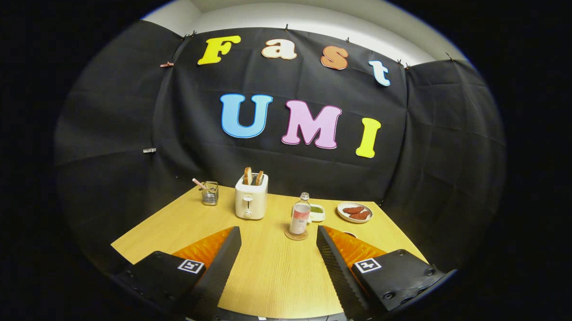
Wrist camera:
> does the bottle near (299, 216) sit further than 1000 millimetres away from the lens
No.
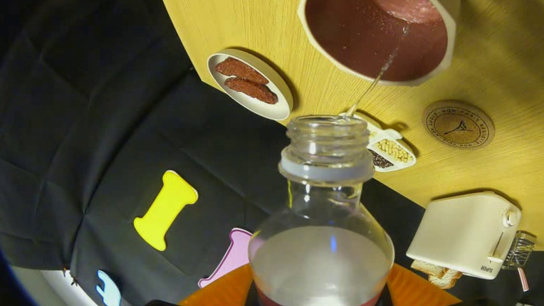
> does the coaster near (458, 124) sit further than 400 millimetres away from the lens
No.
